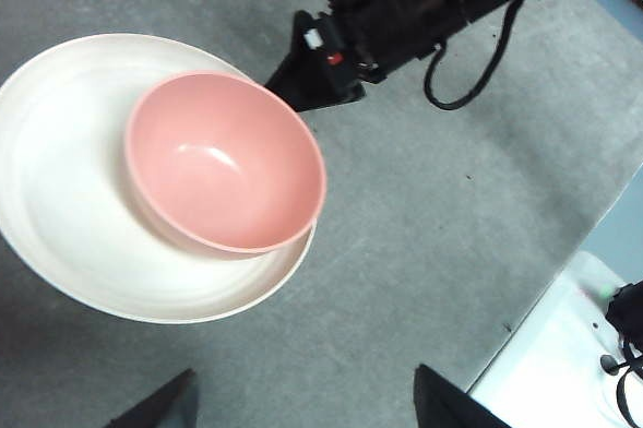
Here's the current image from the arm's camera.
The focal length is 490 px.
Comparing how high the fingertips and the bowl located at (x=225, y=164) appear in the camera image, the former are lower.
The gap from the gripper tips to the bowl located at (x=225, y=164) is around 261 mm.
